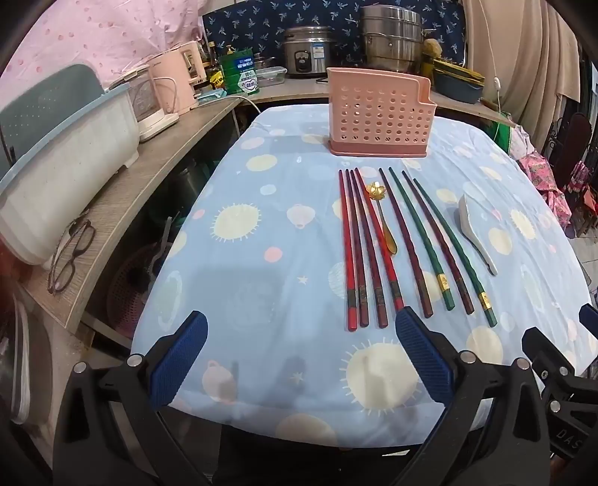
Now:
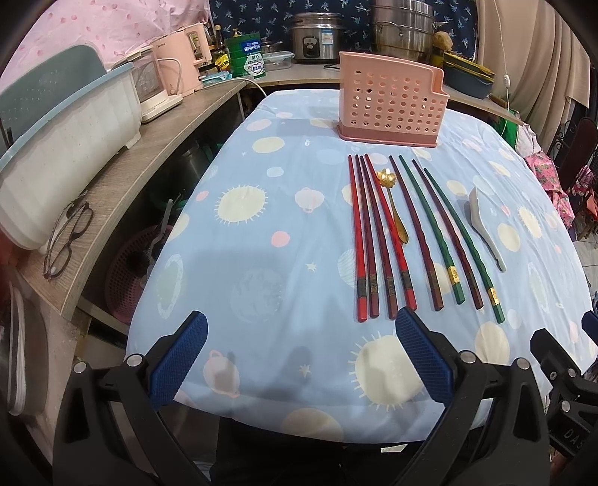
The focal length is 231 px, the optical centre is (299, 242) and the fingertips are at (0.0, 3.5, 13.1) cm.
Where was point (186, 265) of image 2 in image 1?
[185, 281]
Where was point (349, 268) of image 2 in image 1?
[339, 280]
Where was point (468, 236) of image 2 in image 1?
[458, 243]
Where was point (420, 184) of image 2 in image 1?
[409, 194]
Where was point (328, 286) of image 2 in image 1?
[319, 297]
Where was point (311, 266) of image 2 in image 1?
[303, 280]
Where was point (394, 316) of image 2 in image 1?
[384, 325]
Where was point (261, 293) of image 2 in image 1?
[255, 304]
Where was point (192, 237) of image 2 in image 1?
[190, 254]
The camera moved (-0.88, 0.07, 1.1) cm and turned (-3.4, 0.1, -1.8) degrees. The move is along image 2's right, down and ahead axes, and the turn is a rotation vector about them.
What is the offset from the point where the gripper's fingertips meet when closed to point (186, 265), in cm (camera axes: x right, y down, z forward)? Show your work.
Same point in image 1: (185, 281)
Lens distortion: too large to triangulate
Depth by eye ≈ 22.4 cm
Right of the camera ≈ -12.0 cm
Down from the camera ≈ 2.5 cm
From the fingertips = (right, down, depth) − fingertips = (-12.0, 2.5, 22.4) − (0.0, 3.5, 13.1) = (-12.0, -1.0, 9.3) cm
If I closed now, would that point be between the fingertips? no
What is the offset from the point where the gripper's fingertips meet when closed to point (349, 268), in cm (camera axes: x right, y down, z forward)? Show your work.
Same point in image 1: (339, 280)
Lens distortion: small
Corrected for the turn = (339, 280) rotated by (3.4, -0.1, 1.8) degrees = (337, 267)
Disparity in x = 337 − 349 = -12 px
Pixels from centre = 337 − 299 = 38 px
Depth = (focal length × move right − pixels from centre × move ahead) ÷ disparity = (231 × (-0.88) − 38 × 1.1) ÷ (-12) = (-203.28 − 41.8) ÷ (-12) = -245.08 ÷ (-12) = 20.4 cm
Right of the camera = (x − centre x) × depth ÷ focal length = (349 − 299) × 20.4 ÷ 231 = 4.4 cm
Down from the camera = (y − centre y) × depth ÷ focal length = (268 − 242) × 20.4 ÷ 231 = 2.3 cm
From the fingertips = (right, down, depth) − fingertips = (4.4, 2.3, 20.4) − (0.0, 3.5, 13.1) = (4.4, -1.2, 7.3) cm
If I closed now, would that point be between the fingertips? no
